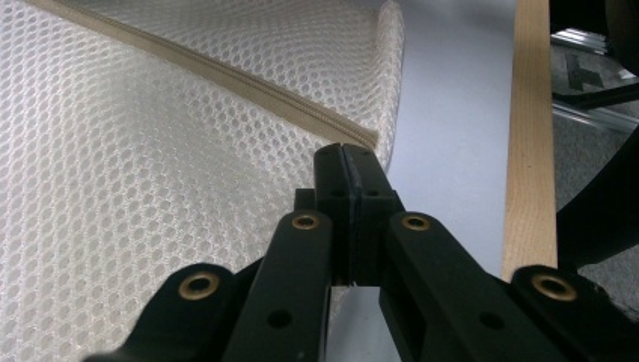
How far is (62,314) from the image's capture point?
8.0cm

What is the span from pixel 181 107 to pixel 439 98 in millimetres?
104

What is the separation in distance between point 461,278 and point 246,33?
124 millimetres

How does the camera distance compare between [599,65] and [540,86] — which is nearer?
[540,86]

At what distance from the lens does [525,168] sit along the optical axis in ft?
0.505

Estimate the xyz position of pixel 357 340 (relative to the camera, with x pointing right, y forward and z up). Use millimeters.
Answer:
(11, 90, -44)

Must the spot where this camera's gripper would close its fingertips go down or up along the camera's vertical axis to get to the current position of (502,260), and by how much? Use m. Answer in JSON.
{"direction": "down", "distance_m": 0.025}

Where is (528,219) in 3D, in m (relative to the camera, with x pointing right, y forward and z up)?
(0.090, 0.140, -0.016)

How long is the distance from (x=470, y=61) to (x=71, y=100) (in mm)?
166

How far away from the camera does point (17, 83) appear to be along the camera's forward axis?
108 millimetres

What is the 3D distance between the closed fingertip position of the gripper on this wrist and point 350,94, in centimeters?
3.7

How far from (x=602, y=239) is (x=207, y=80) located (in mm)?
333

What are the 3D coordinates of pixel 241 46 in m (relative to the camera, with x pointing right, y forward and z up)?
(-0.031, 0.130, 0.054)

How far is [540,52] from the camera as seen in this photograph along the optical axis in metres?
0.200

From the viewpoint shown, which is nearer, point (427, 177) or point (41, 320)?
point (41, 320)

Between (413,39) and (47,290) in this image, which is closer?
(47,290)

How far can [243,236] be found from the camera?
0.095 meters

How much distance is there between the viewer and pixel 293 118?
11.3cm

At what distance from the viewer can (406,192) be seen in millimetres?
116

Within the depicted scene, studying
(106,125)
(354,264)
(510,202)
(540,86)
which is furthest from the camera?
(540,86)

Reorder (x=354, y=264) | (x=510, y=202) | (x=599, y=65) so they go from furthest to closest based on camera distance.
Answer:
(x=599, y=65) → (x=510, y=202) → (x=354, y=264)

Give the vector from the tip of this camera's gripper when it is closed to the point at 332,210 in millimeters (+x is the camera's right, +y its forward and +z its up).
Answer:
(-7, -37, -5)

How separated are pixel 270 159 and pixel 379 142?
0.126ft

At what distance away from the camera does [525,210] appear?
0.467 feet

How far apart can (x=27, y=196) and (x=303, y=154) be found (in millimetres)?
81

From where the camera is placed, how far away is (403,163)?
122 millimetres

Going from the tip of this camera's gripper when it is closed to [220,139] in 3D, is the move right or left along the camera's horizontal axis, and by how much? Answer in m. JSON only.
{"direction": "left", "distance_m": 0.042}
